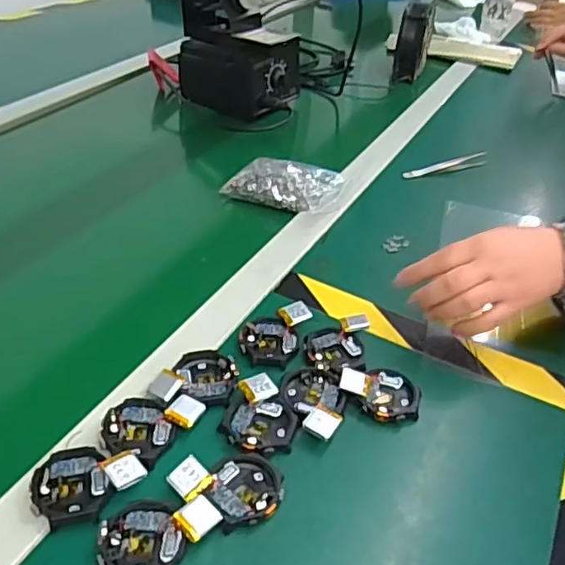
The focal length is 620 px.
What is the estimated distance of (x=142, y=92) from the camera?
0.965 m

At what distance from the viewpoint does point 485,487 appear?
16.63 inches

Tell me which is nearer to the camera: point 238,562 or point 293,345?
point 238,562

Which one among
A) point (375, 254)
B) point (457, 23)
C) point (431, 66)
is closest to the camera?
point (375, 254)

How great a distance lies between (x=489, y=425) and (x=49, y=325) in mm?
691

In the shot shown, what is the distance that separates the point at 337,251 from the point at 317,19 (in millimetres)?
1151

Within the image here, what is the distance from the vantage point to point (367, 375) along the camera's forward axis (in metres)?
0.478

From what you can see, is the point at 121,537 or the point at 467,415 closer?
the point at 121,537

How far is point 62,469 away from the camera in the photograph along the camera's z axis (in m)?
0.400

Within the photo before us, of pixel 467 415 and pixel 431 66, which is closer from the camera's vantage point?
pixel 467 415

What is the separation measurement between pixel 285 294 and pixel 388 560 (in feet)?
0.855

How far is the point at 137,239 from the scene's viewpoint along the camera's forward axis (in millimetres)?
1023

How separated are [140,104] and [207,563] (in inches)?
30.20

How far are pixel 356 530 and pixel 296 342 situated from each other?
0.545 ft

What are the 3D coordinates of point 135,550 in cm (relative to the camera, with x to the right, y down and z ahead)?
(-8.6, 15.8, 36.7)

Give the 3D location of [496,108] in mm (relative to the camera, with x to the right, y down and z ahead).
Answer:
(392, -319, 1119)

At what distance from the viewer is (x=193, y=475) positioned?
15.62 inches

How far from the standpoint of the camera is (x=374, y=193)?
74.2cm

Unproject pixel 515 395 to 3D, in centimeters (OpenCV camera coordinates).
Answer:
(18.9, 9.2, 49.2)

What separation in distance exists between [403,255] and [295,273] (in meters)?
0.120

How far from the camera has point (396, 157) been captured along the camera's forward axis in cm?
81.7

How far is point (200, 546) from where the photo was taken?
0.372 m

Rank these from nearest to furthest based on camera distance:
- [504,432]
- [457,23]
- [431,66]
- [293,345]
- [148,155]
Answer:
1. [504,432]
2. [293,345]
3. [148,155]
4. [431,66]
5. [457,23]
